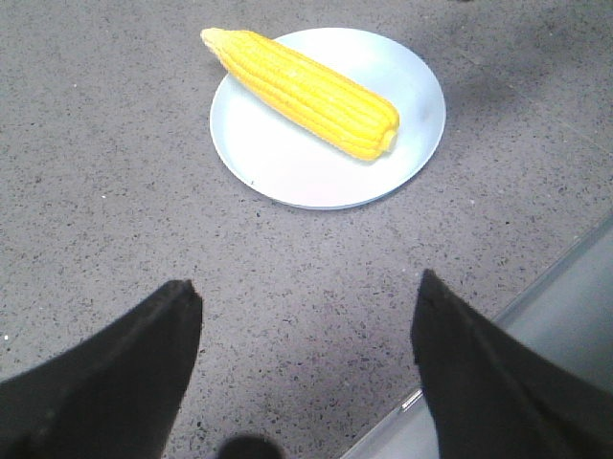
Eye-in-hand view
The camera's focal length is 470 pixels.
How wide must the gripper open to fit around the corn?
~1.8 inches.

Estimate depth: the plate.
~14.5 inches.

